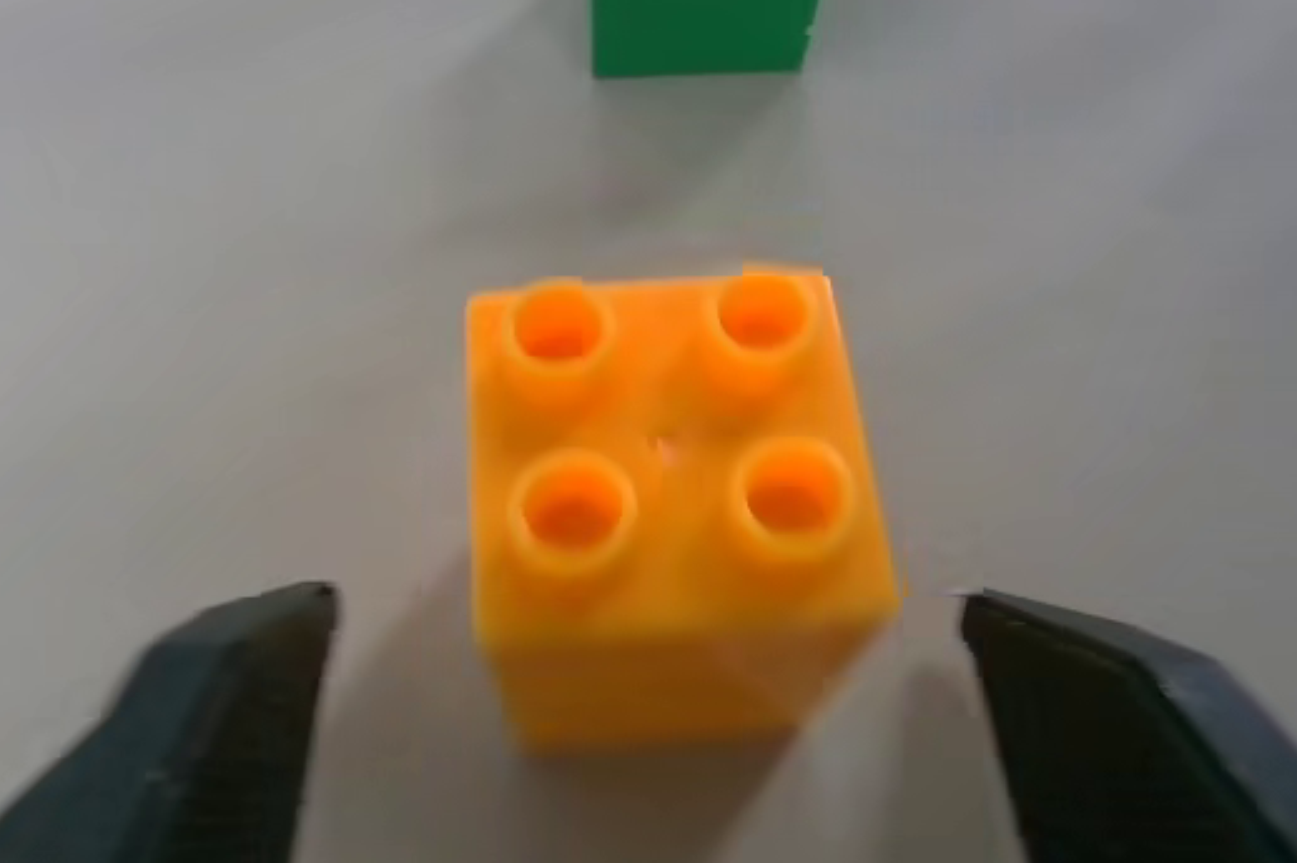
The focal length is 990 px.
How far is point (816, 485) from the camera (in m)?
0.080
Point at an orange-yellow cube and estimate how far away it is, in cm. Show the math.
Location: (668, 508)
Edges: (471, 524), (877, 498)
Size in pixels = √((877 − 471)² + (524 − 498)²) = 407 px
True size ≈ 3.4 cm
Distance = focal length × true size ÷ size in pixels = 990 × 3.4 ÷ 407 = 8.3 cm
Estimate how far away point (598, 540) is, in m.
0.082
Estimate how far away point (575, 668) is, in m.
0.086
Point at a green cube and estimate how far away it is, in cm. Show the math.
Location: (703, 13)
Edges: (590, 17), (814, 17)
Size in pixels = 814 − 590 = 224 px
True size ≈ 3.2 cm
Distance = focal length × true size ÷ size in pixels = 990 × 3.2 ÷ 224 = 14.1 cm
